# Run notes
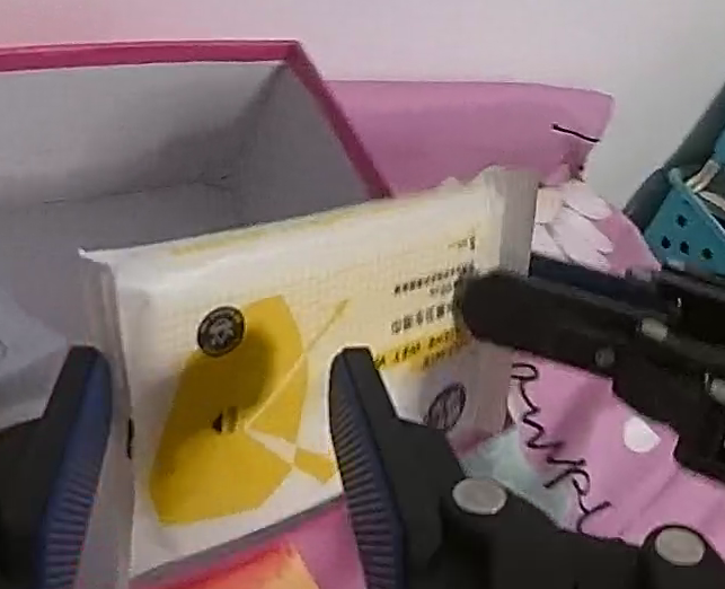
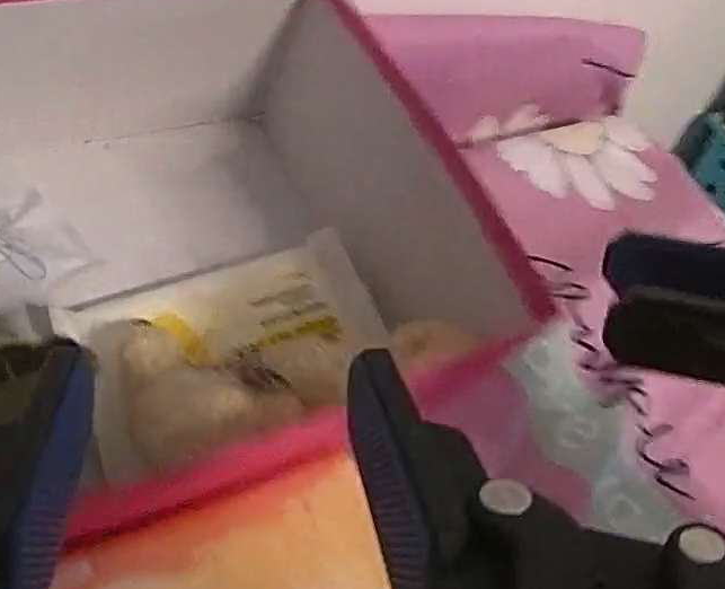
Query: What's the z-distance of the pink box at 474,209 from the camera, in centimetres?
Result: 23.8
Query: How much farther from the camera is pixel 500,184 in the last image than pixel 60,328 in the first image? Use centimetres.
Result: 15.5
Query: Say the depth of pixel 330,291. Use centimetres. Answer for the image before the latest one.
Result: 13.9
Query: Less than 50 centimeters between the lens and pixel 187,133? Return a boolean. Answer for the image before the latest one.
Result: True
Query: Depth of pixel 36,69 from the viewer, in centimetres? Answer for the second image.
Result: 23.3
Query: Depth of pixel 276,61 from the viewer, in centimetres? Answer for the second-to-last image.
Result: 27.2
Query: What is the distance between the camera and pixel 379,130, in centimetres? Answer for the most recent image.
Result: 26.7
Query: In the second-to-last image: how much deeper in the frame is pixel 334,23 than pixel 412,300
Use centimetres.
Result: 17.7
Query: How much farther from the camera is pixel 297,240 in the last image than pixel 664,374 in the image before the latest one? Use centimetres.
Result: 16.3
